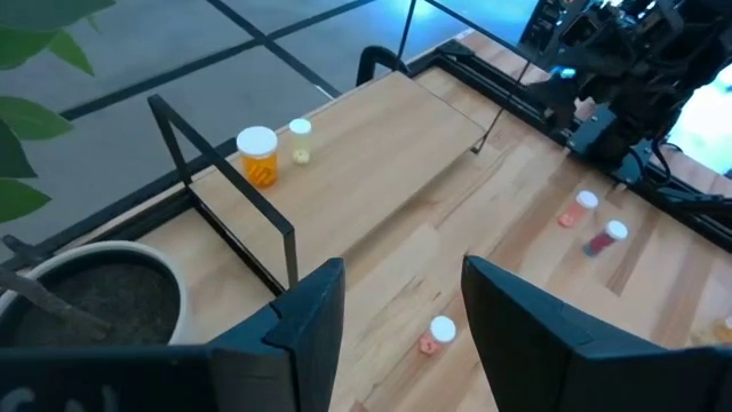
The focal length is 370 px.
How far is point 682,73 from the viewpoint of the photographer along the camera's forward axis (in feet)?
1.499

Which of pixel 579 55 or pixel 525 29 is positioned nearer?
pixel 579 55

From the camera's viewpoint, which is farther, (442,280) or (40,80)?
(40,80)

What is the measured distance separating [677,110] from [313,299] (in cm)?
66.0

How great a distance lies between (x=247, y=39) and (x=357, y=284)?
6.976 feet

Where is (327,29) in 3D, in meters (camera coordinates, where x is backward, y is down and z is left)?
(-2.345, -1.147, 0.268)

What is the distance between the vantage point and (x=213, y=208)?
444mm

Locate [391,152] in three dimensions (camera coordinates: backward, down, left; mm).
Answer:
(-537, -82, -32)

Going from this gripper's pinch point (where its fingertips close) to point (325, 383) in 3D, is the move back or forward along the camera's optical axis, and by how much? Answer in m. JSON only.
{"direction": "back", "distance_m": 0.029}

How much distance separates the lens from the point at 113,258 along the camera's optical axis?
31.0 centimetres

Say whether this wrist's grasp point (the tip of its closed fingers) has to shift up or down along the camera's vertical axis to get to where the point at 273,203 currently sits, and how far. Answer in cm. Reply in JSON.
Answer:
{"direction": "up", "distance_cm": 2.7}

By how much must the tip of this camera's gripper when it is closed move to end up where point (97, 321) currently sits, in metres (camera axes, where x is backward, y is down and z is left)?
(-0.163, 0.064, 0.213)

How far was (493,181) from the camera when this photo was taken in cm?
59.8

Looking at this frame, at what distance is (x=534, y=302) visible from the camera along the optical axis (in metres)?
0.074

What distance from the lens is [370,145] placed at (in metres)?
0.539

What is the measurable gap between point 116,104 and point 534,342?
2112mm

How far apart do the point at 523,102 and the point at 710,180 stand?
0.366 meters

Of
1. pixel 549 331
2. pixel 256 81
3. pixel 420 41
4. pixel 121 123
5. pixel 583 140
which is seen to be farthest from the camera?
pixel 420 41

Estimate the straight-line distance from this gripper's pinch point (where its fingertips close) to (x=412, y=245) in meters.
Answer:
0.402

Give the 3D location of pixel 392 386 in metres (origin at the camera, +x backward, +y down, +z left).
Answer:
(-0.400, 0.191, -0.025)

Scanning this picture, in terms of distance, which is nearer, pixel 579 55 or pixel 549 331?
pixel 549 331

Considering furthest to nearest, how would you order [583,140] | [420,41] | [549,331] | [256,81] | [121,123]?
[420,41], [256,81], [121,123], [583,140], [549,331]

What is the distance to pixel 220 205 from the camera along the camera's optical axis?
0.449 metres

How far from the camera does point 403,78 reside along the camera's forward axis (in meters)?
0.647

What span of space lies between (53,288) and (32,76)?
2113mm

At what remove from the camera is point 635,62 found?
409 millimetres

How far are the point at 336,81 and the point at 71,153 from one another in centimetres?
127.1
